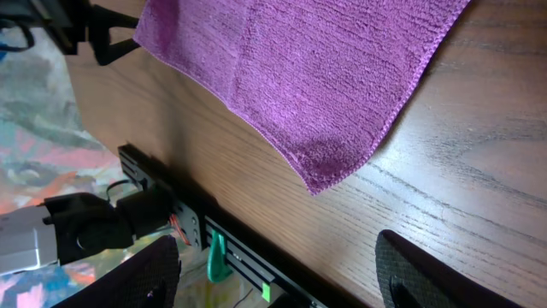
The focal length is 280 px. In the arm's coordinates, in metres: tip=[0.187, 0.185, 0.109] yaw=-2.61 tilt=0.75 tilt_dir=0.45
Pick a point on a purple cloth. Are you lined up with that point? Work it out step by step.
Purple cloth: pixel (310, 64)
Spot straight below the gripper: (402, 156)
Gap right in the picture ~ -0.076 m
Gap up in the picture ~ 0.054 m
Picture right, in the arm's axes = (cos(yaw), sin(yaw)) = (cos(-2.61), sin(-2.61)) = (-0.862, -0.507)
Picture up, in the arm's axes = (-sin(yaw), cos(yaw)) = (0.507, -0.862)
Move = gap right * picture right + gap up * picture up = -0.076 * (-0.862, -0.507) + 0.054 * (0.507, -0.862) = (0.093, -0.008) m
Goal = tip + move = (0.187, 0.185) + (0.093, -0.008) = (0.280, 0.177) m
Distance to move = sqrt(0.093**2 + (-0.008)**2) = 0.093 m
Lined up (within 0.02 m)? 0.093 >= 0.02, so no
